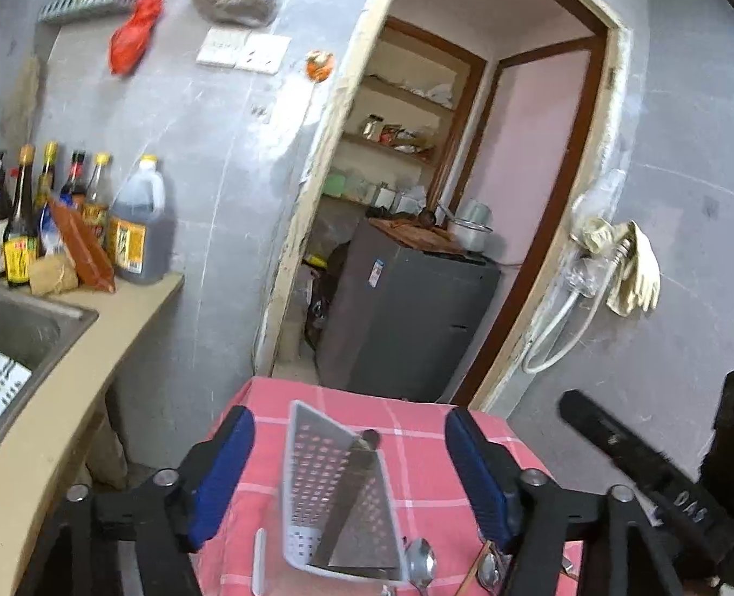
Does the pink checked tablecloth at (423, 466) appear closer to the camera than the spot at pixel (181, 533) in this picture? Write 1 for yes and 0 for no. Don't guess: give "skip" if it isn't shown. 0
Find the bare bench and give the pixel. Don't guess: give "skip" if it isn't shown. skip
